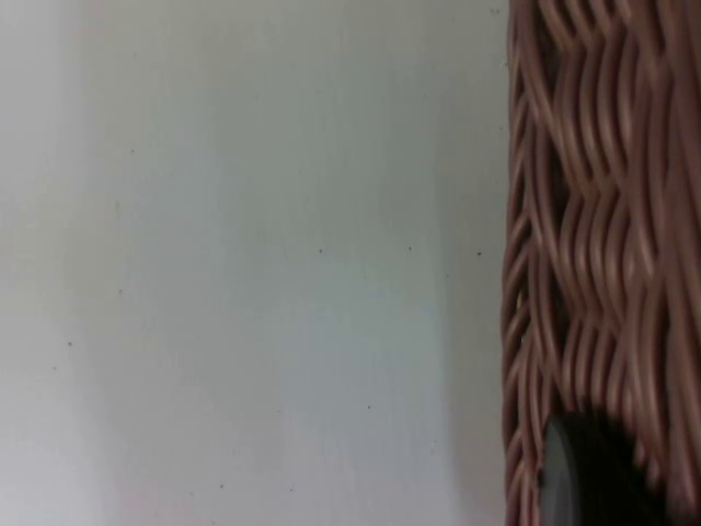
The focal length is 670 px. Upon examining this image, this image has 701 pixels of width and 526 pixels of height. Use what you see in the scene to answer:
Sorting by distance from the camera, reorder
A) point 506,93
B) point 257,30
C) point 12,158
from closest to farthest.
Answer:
point 12,158 < point 257,30 < point 506,93

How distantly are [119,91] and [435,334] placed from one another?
13.9cm

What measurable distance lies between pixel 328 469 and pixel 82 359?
93mm

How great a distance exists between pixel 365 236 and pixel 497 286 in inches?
2.34

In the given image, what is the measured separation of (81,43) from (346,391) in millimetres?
143

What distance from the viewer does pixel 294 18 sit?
228 mm

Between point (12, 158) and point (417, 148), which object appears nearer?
point (12, 158)

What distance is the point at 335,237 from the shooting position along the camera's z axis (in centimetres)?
23.9

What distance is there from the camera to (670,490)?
11.2cm

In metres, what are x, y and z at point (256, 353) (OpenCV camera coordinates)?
(-0.034, 0.027, 0.230)

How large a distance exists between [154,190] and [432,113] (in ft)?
0.338

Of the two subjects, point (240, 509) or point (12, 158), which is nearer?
point (12, 158)

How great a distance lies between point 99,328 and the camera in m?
0.211

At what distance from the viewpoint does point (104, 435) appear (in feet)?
0.700

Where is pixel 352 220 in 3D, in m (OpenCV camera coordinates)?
(-0.001, -0.020, 0.241)

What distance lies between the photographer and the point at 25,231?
201 millimetres

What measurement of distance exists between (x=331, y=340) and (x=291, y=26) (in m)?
0.109

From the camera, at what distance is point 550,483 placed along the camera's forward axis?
11.7 centimetres

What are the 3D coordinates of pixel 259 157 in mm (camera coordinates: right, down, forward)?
(-32, -40, 227)

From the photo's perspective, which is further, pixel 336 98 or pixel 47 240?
pixel 336 98

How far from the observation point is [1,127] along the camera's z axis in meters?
0.197

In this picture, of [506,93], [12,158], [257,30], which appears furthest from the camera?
[506,93]

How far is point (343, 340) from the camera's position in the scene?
0.242m
